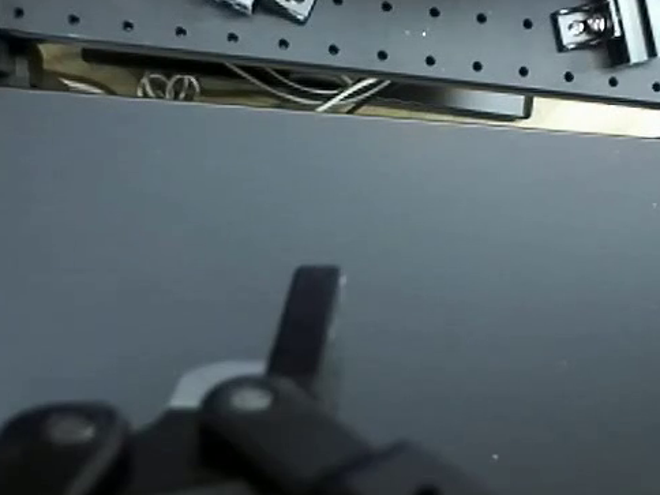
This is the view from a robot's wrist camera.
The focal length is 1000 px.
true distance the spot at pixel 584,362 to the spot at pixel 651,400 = 2.1 in
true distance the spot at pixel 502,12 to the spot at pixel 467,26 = 1.0 in
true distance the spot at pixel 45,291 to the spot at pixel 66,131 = 3.7 in
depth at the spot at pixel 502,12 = 24.2 in
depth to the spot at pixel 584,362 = 25.2 in
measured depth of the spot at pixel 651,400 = 25.5 in
